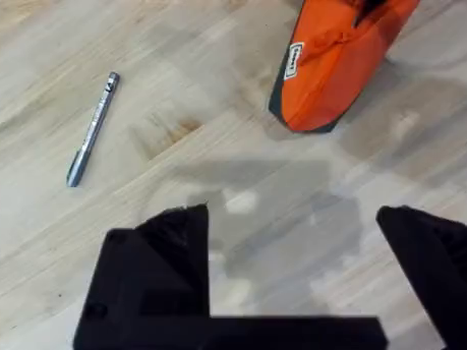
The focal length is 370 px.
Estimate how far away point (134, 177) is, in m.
0.44
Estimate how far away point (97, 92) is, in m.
0.44
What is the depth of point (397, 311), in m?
0.41
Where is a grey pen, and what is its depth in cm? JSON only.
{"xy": [94, 128], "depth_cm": 43.6}
